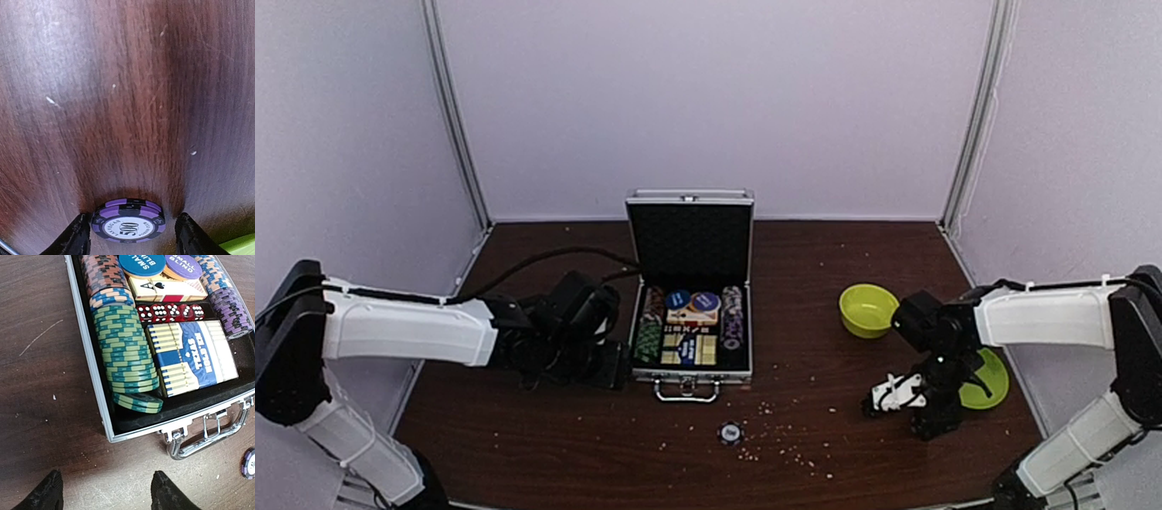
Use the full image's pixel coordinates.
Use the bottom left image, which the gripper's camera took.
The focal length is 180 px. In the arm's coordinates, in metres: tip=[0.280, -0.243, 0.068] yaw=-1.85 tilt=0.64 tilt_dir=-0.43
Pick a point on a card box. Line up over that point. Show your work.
Card box: at (194, 356)
Where the gripper would land: (99, 460)
Gap right in the image ≈ 0.083 m
Gap up in the image ≈ 0.090 m
Image right, in the arm's axes = (cos(yaw), sin(yaw)) = (cos(-1.85), sin(-1.85)) = (-0.276, -0.961)
Image up, in the arm's axes = (-sin(yaw), cos(yaw)) = (0.961, -0.276)
Move = gap right * image right + gap up * image up = 0.083 * (-0.276, -0.961) + 0.090 * (0.961, -0.276) = (0.064, -0.105) m
Goal = tip + move = (0.280, -0.243) + (0.064, -0.105) = (0.344, -0.348) m
Length of the move = sqrt(0.064^2 + (-0.105)^2) = 0.123 m
Lined up before the move (within 0.02 m)? 0.123 >= 0.02, so no
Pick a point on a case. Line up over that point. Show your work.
Case: at (90, 362)
Where the gripper would land: (99, 460)
Gap right in the image ≈ -0.010 m
Gap up in the image ≈ 0.077 m
Image right, in the arm's axes = (cos(yaw), sin(yaw)) = (cos(-1.85), sin(-1.85)) = (-0.276, -0.961)
Image up, in the arm's axes = (-sin(yaw), cos(yaw)) = (0.961, -0.276)
Move = gap right * image right + gap up * image up = -0.010 * (-0.276, -0.961) + 0.077 * (0.961, -0.276) = (0.077, -0.012) m
Goal = tip + move = (0.280, -0.243) + (0.077, -0.012) = (0.357, -0.255) m
Length of the move = sqrt(0.077^2 + (-0.012)^2) = 0.078 m
Lined up before the move (within 0.02 m)? 0.078 >= 0.02, so no
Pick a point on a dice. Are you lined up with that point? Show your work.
Dice: at (170, 312)
Where the gripper would land: (99, 460)
Gap right in the image ≈ 0.069 m
Gap up in the image ≈ 0.138 m
Image right, in the arm's axes = (cos(yaw), sin(yaw)) = (cos(-1.85), sin(-1.85)) = (-0.276, -0.961)
Image up, in the arm's axes = (-sin(yaw), cos(yaw)) = (0.961, -0.276)
Move = gap right * image right + gap up * image up = 0.069 * (-0.276, -0.961) + 0.138 * (0.961, -0.276) = (0.114, -0.104) m
Goal = tip + move = (0.280, -0.243) + (0.114, -0.104) = (0.394, -0.347) m
Length of the move = sqrt(0.114^2 + (-0.104)^2) = 0.154 m
Lined up (within 0.02 m)? 0.154 >= 0.02, so no
